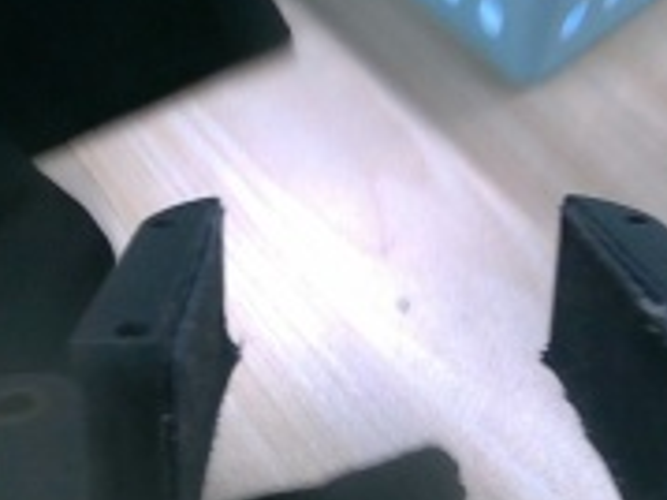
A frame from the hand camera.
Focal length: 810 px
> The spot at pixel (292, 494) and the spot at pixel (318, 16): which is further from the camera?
The spot at pixel (318, 16).
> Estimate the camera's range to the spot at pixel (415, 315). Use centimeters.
About 19.1 cm.
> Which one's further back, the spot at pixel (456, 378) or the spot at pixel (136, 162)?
The spot at pixel (136, 162).
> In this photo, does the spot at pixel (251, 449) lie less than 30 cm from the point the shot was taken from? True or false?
True.
